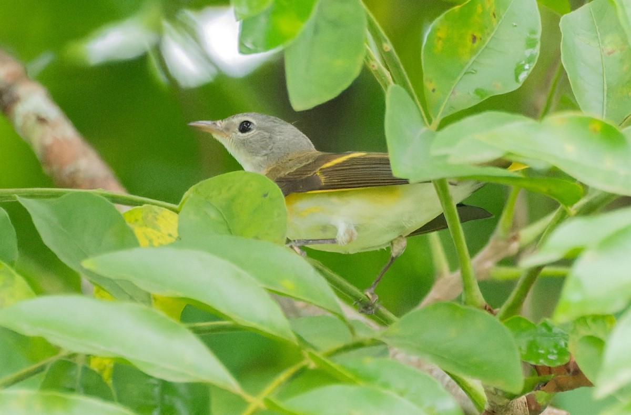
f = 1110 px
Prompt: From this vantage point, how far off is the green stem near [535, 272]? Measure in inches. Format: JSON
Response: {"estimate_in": 16.1}

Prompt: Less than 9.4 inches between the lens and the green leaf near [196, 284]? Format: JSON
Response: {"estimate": false}

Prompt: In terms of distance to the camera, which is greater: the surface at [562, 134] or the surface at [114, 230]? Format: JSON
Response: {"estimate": "surface at [114, 230]"}

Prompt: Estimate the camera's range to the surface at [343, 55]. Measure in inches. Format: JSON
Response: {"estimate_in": 14.8}

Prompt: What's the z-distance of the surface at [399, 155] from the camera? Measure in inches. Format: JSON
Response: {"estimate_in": 14.1}

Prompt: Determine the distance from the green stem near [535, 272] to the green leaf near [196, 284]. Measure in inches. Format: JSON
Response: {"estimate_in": 5.2}

